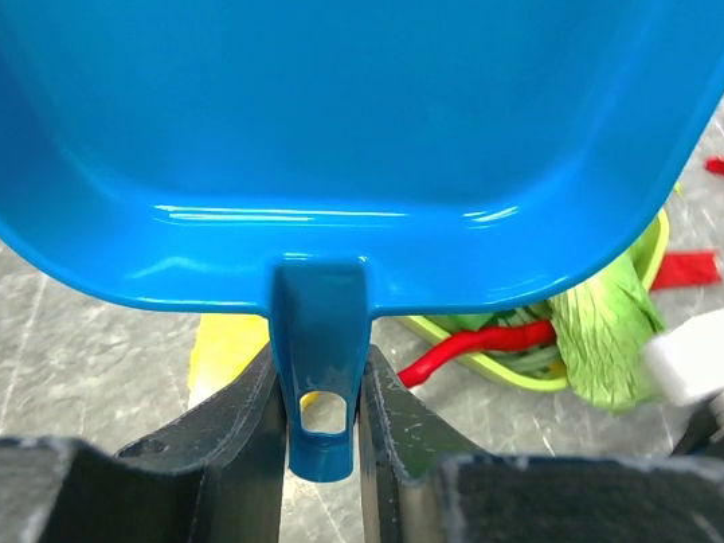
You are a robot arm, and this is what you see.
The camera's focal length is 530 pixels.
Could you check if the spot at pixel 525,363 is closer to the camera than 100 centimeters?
yes
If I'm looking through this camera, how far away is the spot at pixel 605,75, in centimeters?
9 centimeters, roughly.
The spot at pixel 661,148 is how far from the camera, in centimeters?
Roughly 8 centimeters from the viewpoint.
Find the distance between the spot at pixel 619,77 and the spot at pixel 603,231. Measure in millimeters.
26 millimeters or so.
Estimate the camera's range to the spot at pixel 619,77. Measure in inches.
Its depth is about 4 inches.
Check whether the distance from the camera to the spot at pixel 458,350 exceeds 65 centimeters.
no
